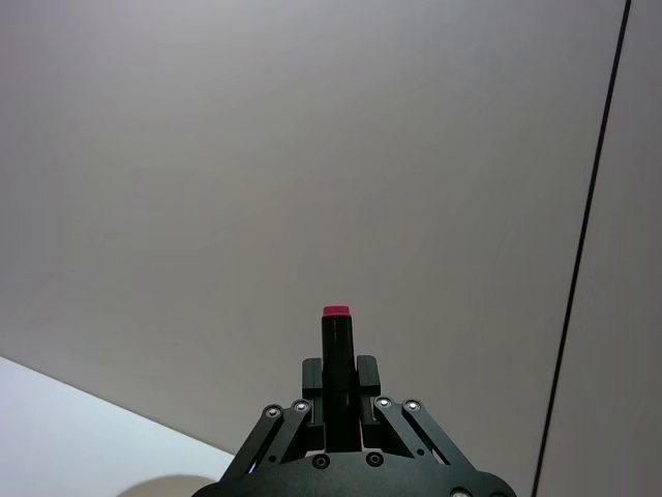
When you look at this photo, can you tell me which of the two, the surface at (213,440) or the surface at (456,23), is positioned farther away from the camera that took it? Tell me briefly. That's the surface at (213,440).
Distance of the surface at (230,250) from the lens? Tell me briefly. About 505 mm from the camera.
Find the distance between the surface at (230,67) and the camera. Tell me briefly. About 493 mm from the camera.
